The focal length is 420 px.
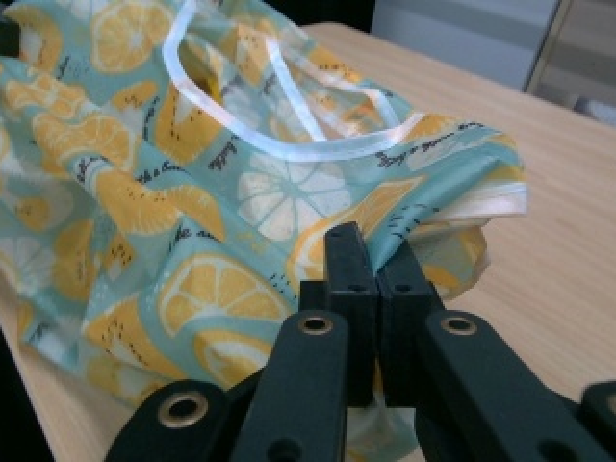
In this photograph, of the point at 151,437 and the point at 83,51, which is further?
the point at 83,51

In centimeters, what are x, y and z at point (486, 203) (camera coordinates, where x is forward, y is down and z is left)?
(10.4, -0.7, -4.5)

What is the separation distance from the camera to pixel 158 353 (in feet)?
0.368

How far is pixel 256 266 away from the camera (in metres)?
0.128

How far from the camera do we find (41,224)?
0.185 m

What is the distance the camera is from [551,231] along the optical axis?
31.7 cm

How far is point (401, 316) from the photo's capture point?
0.250 feet

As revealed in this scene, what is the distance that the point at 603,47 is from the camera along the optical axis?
3.952 feet

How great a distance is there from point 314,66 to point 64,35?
142mm

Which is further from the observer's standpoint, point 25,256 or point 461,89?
point 461,89

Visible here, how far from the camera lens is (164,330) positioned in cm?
11.1

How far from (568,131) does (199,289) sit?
0.488m

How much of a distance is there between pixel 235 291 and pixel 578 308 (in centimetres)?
24.2

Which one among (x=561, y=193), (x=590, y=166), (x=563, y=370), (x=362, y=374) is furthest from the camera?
(x=590, y=166)

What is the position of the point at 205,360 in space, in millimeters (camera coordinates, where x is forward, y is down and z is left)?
(104, 32, 25)

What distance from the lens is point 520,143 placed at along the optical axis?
1.406 feet
